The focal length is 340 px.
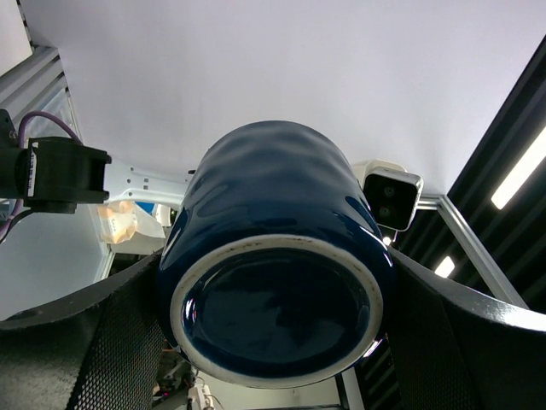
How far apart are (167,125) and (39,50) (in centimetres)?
24.3

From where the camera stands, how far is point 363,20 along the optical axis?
1.960ft

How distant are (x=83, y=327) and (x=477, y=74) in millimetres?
823

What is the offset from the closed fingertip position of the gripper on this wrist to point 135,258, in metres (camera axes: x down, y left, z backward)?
(0.145, 0.444, -0.891)

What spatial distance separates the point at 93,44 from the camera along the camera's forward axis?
0.591 m

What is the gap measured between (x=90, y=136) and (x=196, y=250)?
2.432 feet

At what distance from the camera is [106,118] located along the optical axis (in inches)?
27.09

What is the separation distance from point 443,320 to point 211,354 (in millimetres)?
78

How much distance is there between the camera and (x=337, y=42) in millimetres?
621

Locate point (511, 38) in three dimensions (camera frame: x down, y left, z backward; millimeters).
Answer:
(-327, -455, -643)

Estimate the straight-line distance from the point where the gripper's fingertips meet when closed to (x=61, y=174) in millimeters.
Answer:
332

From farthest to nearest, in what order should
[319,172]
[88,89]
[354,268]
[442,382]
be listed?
[88,89], [319,172], [354,268], [442,382]

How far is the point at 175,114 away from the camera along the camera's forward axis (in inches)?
27.30

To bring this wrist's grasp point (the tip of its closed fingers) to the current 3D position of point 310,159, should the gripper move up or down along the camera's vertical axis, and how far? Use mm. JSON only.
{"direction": "up", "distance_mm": 37}

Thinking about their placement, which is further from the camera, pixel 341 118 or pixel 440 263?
pixel 440 263

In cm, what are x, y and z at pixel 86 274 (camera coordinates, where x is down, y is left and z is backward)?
(16.6, 46.3, -80.3)

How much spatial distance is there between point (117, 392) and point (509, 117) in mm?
2526

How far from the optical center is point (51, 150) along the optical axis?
368 mm

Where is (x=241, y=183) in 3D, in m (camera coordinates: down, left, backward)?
(-0.008, 0.012, -0.113)

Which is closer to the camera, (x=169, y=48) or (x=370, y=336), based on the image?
(x=370, y=336)

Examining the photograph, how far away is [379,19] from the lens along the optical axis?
1.964 feet

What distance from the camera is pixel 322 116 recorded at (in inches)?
28.52

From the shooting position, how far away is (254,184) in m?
0.111

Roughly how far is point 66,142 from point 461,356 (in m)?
0.428

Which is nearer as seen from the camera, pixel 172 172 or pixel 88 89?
pixel 88 89

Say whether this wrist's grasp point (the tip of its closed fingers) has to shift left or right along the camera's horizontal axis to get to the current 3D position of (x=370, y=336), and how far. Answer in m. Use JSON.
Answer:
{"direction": "right", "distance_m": 0.034}

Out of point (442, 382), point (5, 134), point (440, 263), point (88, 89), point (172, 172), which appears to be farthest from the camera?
point (440, 263)
